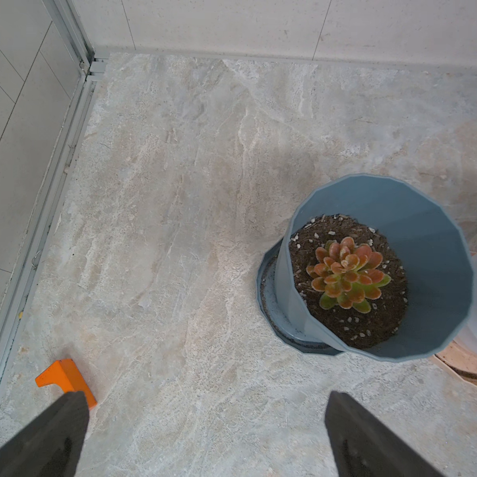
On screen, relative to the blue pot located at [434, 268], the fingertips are lower.
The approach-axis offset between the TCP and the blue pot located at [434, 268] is 13 cm.
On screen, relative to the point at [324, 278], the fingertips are lower.
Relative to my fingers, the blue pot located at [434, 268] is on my right.
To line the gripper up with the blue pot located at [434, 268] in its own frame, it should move 19 cm right and 3 cm down.
